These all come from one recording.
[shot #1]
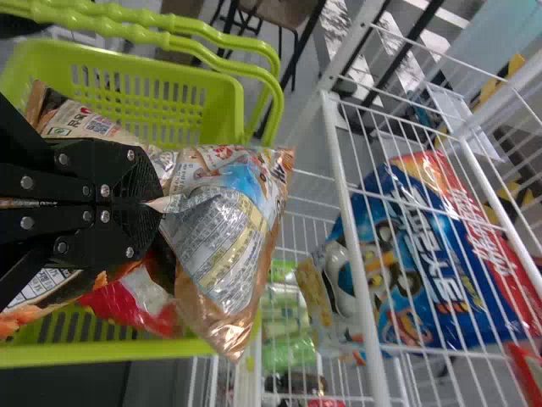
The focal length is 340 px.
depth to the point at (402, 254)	43.4 cm
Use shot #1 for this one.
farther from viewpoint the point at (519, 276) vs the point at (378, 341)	The point at (519, 276)
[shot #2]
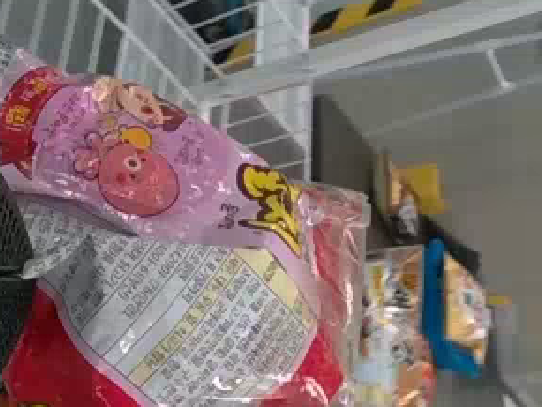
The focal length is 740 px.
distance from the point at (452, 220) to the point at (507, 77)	38.0 cm
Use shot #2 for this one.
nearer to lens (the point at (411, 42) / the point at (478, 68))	The point at (411, 42)
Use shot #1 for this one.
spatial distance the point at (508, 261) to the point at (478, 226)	5.3 cm
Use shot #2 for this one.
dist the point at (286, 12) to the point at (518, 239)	88.3 cm
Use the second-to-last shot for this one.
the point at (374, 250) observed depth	47.2 cm
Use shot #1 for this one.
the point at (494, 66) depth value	186.4 cm
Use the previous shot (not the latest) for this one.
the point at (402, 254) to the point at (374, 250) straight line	4.6 cm
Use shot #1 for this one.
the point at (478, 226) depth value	43.1 cm
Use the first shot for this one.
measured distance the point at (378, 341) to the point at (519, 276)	25.4 cm
